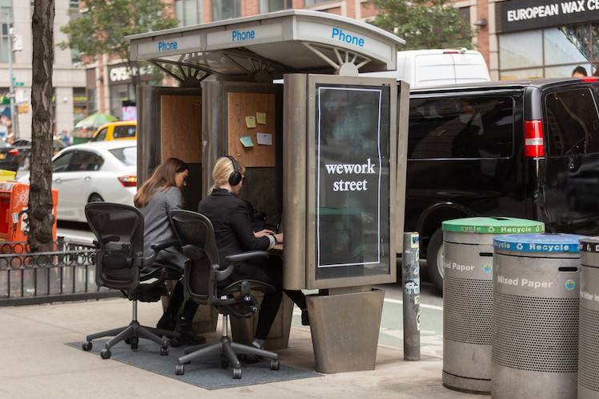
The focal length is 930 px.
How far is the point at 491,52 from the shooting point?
26.5m

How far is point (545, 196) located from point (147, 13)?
29790mm

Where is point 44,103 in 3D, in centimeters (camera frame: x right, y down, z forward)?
(-293, -110, 1063)

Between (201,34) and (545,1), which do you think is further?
(545,1)

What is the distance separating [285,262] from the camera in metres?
6.74

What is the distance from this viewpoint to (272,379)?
660 centimetres

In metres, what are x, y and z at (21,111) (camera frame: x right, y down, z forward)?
(-17.65, -5.55, 58.73)

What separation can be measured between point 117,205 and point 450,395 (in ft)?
9.52

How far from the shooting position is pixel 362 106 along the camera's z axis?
6.98 meters

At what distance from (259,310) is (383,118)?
1.77 meters

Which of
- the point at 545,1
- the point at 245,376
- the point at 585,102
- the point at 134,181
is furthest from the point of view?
the point at 545,1

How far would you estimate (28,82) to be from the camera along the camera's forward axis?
71.8 meters

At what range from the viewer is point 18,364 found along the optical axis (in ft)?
23.2

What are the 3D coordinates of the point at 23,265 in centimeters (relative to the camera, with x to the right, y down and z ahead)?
(-298, 71, 1001)

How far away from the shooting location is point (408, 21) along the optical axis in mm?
22902

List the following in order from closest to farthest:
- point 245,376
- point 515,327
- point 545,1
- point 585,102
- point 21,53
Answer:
point 515,327
point 245,376
point 585,102
point 545,1
point 21,53

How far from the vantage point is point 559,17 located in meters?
24.1

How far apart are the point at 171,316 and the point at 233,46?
8.08ft

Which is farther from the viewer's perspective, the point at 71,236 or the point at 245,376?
the point at 71,236

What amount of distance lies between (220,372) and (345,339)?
37.8 inches

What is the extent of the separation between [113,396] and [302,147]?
216 centimetres

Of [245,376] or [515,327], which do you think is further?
[245,376]

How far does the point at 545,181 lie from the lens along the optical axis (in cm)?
950
